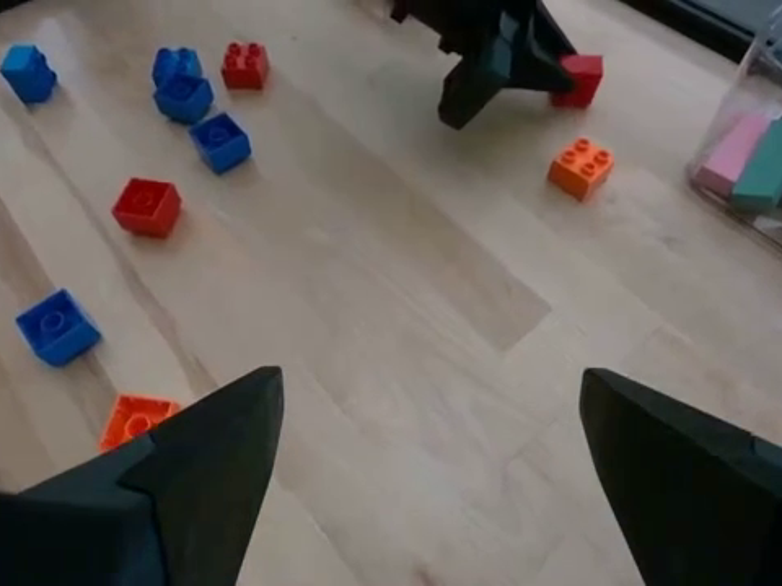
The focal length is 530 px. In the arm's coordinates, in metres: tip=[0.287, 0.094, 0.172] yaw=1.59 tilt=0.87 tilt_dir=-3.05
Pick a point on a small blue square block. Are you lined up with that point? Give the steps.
Small blue square block: pixel (59, 331)
Spot straight below the gripper: (433, 506)
Offset right in the image ≈ -0.215 m
Offset up in the image ≈ 0.092 m
Image right, in the arm's axes = (cos(yaw), sin(yaw)) = (cos(1.59), sin(1.59)) = (-0.019, 1.000)
Image up, in the arm's axes = (-sin(yaw), cos(yaw)) = (-1.000, -0.019)
Move = offset right × image right + offset up × image up = -0.215 × (-0.019, 1.000) + 0.092 × (-1.000, -0.019) = (-0.088, -0.217) m
New position = tip + move = (0.287, 0.094) + (-0.088, -0.217) = (0.199, -0.123) m
Distance to move = √((-0.088)² + (-0.217)²) = 0.234 m
Lined up (within 0.02 m)? 0.234 ≥ 0.02, so no
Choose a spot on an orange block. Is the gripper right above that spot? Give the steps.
Orange block: pixel (580, 168)
Spot straight below the gripper: (433, 506)
Offset right in the image ≈ 0.110 m
Offset up in the image ≈ 0.218 m
Image right, in the arm's axes = (cos(yaw), sin(yaw)) = (cos(1.59), sin(1.59)) = (-0.019, 1.000)
Image up, in the arm's axes = (-sin(yaw), cos(yaw)) = (-1.000, -0.019)
Move = offset right × image right + offset up × image up = 0.110 × (-0.019, 1.000) + 0.218 × (-1.000, -0.019) = (-0.220, 0.106) m
New position = tip + move = (0.287, 0.094) + (-0.220, 0.106) = (0.067, 0.200) m
Distance to move = √((-0.220)² + 0.106²) = 0.244 m
Lined up (within 0.02 m)? 0.244 ≥ 0.02, so no
